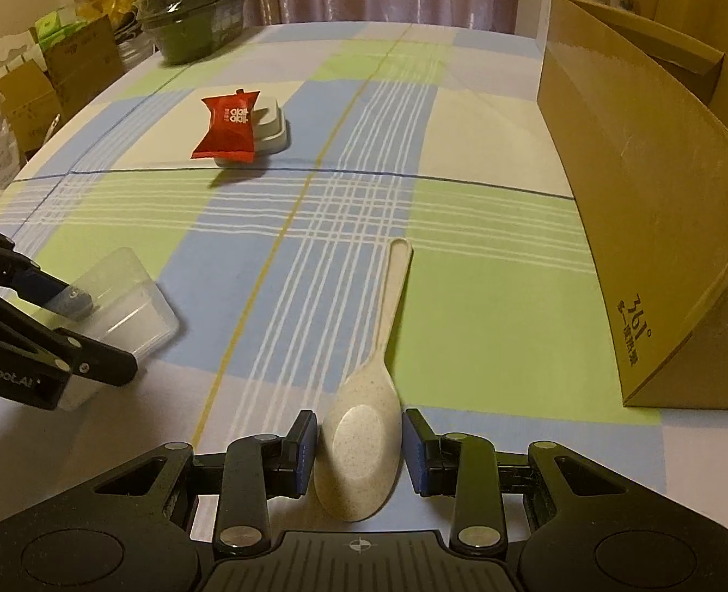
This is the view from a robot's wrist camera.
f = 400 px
How far is the dark green wrapped bowl seen at (192, 10) from me, looking through this camera (millimeters)?

429

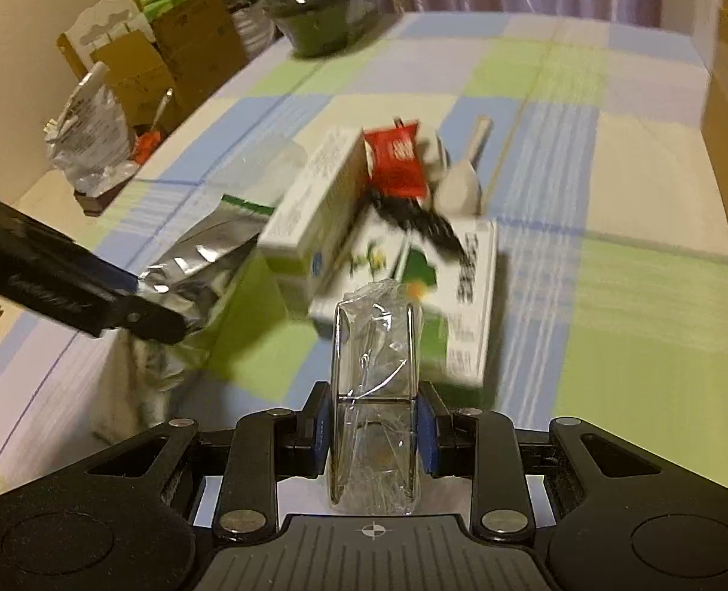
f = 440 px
How far is pixel (145, 139) from me, looking through this camera (millimeters)?

1034

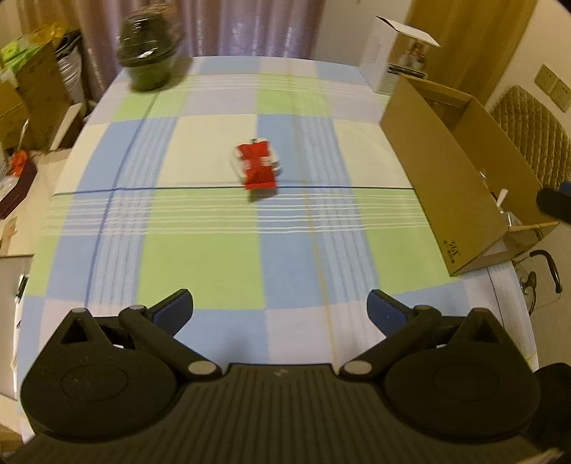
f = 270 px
How far is the dark jar seen at (149, 60) from me, looking through this camera (millimeters)?

398

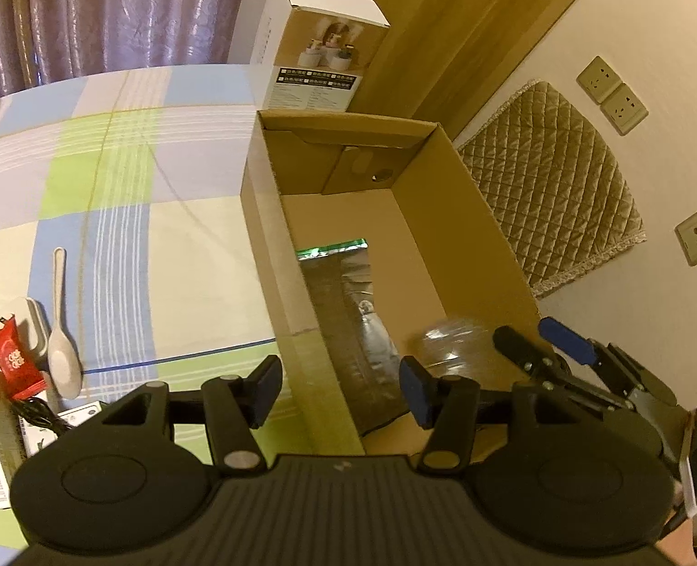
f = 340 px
How far is the silver foil bag seen at (348, 318) from me, looking through this camera (millimeters)?

300

